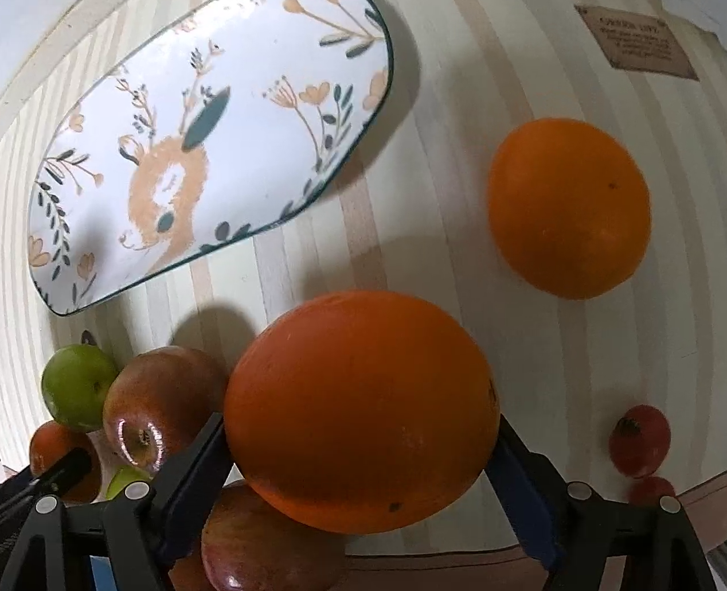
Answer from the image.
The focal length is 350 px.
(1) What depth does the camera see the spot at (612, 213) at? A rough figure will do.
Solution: 3 inches.
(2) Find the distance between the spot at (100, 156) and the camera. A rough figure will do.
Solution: 7 inches.
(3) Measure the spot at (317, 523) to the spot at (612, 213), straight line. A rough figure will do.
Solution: 5 inches.
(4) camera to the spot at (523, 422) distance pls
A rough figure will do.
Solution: 5 inches.
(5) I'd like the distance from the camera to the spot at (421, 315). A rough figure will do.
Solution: 4 inches.
